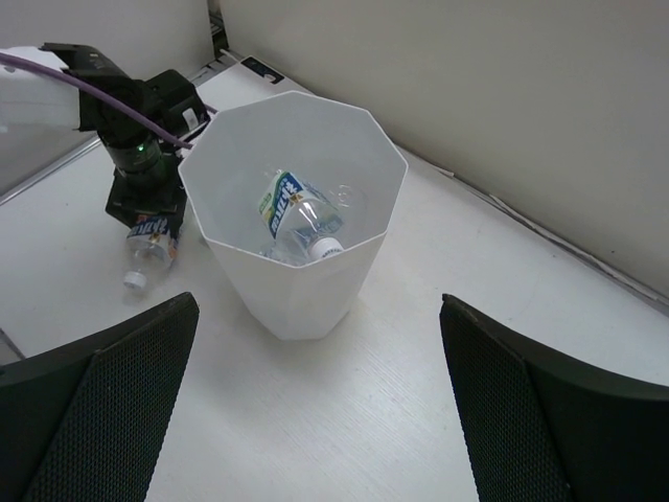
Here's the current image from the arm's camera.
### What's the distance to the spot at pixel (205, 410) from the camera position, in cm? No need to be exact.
Depth: 55 cm.

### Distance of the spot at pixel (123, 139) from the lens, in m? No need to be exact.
I'd say 0.45 m.

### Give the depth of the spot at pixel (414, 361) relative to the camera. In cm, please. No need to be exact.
Roughly 60 cm.

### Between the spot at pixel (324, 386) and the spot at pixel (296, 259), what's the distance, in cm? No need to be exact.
About 24 cm apart.

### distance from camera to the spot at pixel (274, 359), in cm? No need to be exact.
It's 59 cm away.

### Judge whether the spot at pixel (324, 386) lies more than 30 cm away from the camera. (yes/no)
Yes

